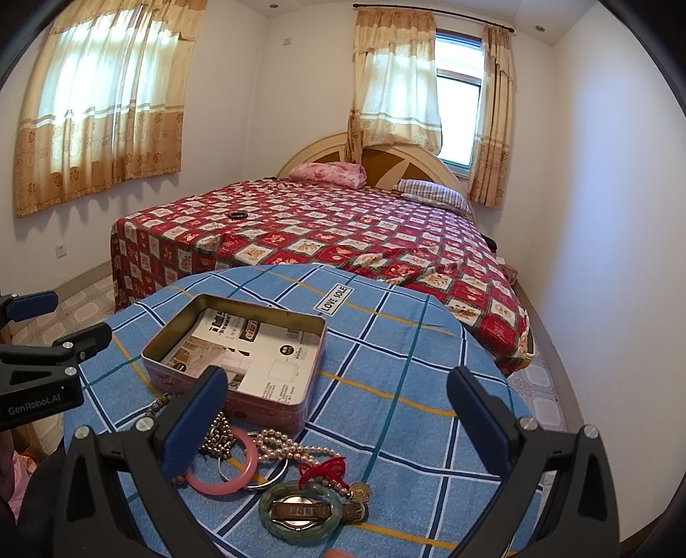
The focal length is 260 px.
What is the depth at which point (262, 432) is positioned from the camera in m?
0.22

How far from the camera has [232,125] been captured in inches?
85.79

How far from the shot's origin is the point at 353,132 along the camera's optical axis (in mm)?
2067

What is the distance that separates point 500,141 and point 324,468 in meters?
2.44

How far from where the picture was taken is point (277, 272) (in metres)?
0.51

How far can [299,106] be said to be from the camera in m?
2.16

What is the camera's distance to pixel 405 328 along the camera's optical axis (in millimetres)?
405

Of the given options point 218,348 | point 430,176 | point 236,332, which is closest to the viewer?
point 218,348

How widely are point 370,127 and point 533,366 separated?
2274mm

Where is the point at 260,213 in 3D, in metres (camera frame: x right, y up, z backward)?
(-0.306, 0.323, -1.013)

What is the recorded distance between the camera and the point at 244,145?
8.100ft

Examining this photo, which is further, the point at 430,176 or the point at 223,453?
the point at 430,176

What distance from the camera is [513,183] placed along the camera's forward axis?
5.813 ft

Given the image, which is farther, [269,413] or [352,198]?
[352,198]

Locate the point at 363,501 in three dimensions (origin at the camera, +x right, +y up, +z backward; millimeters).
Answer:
(25, -184, -177)

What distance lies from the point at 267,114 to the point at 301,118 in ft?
1.42

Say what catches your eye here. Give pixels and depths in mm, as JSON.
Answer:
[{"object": "blue plaid-covered table", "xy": [386, 378], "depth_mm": 317}, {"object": "open tin", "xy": [240, 365], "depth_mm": 309}]

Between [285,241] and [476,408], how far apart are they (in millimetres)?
675
